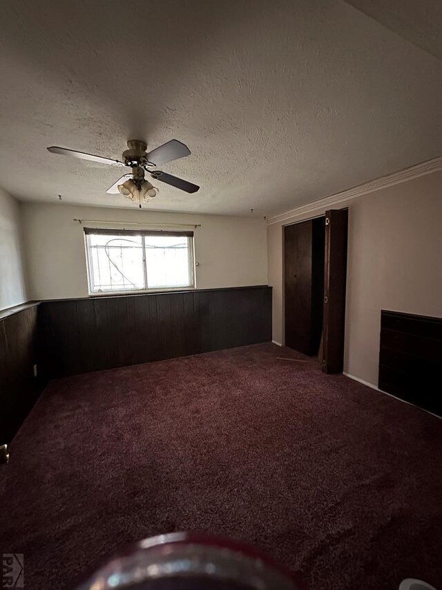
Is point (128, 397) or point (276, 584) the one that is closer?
point (276, 584)

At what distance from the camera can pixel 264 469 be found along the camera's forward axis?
1.68 meters

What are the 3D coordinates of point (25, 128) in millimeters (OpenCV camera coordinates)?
(-1223, -1039, 1539)

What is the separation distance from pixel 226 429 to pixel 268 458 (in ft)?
1.49

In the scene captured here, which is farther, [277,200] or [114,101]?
[277,200]

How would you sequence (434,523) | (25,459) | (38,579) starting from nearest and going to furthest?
1. (38,579)
2. (434,523)
3. (25,459)

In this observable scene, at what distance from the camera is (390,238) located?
8.39ft

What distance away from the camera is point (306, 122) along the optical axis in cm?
155

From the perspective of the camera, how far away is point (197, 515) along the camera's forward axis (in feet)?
4.47

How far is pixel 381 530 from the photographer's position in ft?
4.17

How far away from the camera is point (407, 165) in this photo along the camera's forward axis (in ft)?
7.34

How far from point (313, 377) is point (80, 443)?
2565 mm

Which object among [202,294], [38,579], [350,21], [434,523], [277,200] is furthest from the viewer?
[202,294]

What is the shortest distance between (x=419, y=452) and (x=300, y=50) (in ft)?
8.39

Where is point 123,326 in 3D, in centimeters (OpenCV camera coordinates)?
(-141, 46, 359)

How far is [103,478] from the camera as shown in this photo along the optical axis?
5.38 ft

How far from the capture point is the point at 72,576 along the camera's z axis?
1.10 m

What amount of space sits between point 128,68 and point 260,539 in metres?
2.32

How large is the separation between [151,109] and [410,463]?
280cm

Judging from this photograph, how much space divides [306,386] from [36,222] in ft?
12.9

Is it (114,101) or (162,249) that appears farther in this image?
(162,249)

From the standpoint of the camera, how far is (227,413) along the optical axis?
7.73 ft

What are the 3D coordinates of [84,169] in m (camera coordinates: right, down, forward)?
(-1.20, -1.10, 2.18)
